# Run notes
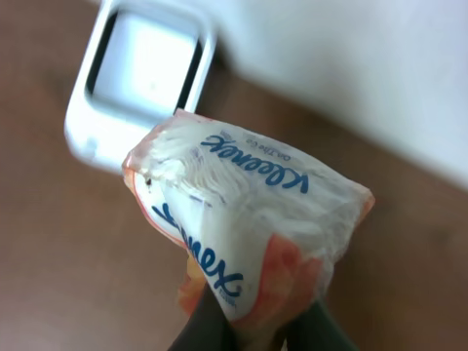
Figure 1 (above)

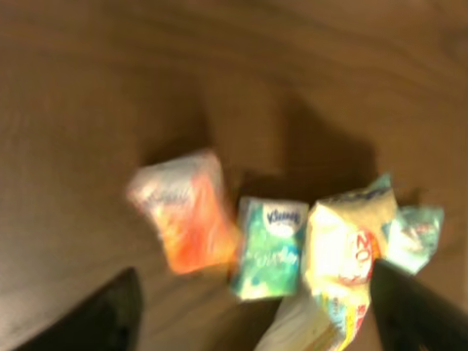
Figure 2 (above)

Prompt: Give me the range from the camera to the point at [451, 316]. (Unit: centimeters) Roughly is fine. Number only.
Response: 6

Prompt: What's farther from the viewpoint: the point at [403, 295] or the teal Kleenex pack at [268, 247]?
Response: teal Kleenex pack at [268, 247]

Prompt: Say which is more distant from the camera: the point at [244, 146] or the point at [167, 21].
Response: point at [244, 146]

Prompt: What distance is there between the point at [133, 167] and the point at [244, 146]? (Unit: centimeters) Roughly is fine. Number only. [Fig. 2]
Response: 9

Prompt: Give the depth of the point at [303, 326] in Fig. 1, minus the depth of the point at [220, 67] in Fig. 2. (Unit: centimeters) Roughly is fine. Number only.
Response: -18

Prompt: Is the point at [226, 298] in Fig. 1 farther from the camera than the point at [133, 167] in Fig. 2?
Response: no

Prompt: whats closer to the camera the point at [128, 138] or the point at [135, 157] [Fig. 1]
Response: point at [135, 157]

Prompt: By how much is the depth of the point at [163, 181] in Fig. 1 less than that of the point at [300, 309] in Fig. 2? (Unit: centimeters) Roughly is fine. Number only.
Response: 16

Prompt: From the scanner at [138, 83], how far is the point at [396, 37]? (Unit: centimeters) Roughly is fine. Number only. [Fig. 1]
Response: 20

